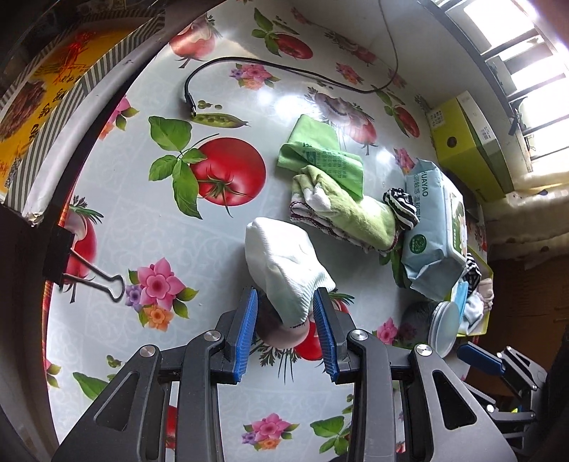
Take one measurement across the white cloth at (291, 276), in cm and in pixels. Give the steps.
Real size ≈ 7.3 cm
Edges: (258, 217), (310, 309)
Size in the image = √((310 − 258)² + (309 − 217)²) = 106 px
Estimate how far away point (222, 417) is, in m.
0.147
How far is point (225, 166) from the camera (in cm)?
18.2
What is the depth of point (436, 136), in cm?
34.3
